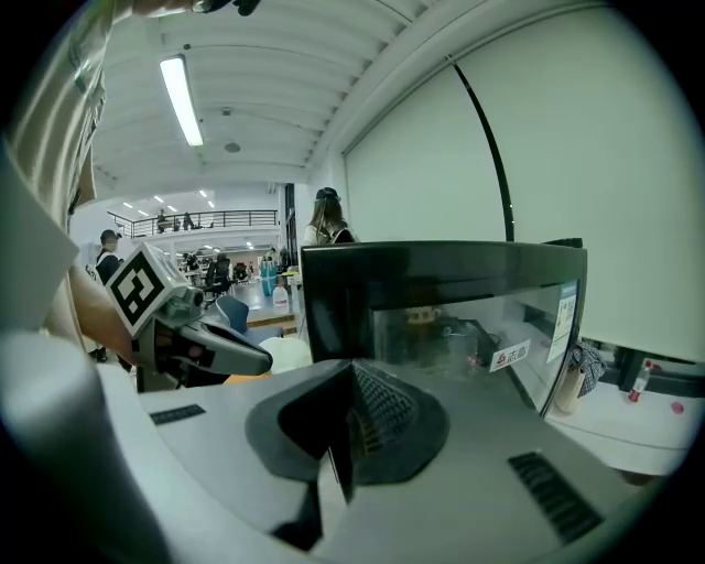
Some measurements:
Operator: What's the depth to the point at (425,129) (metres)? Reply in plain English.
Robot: About 0.99 m.
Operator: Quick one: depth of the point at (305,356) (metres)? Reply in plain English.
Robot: About 1.08 m from the camera.
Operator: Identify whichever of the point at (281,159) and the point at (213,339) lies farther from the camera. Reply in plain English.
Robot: The point at (281,159), it's more distant.
